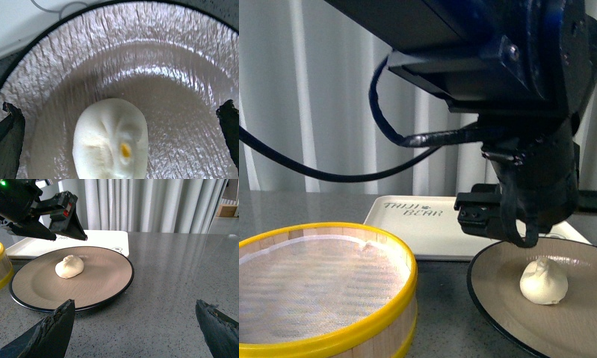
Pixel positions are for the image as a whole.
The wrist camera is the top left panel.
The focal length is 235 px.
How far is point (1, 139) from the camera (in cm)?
7.9
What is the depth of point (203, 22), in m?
0.168
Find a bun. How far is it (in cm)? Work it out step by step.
Position in the image: (110, 148)
Edge pixels: (72, 148), (147, 151)
Size in pixels = √((147 - 72)² + (151 - 148)²) = 75 px
Actual size ≈ 4.5 cm
Distance = focal length × actual size / size in pixels = 235 × 4.5 / 75 = 14.1 cm
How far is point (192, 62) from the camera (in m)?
0.177
